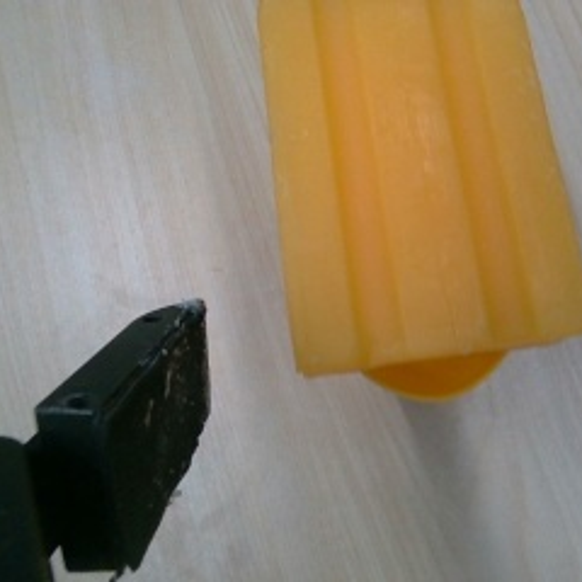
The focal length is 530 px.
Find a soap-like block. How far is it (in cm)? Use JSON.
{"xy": [432, 255], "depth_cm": 12.7}
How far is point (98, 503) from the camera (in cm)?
6.5
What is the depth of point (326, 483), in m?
0.197
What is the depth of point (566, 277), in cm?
12.7
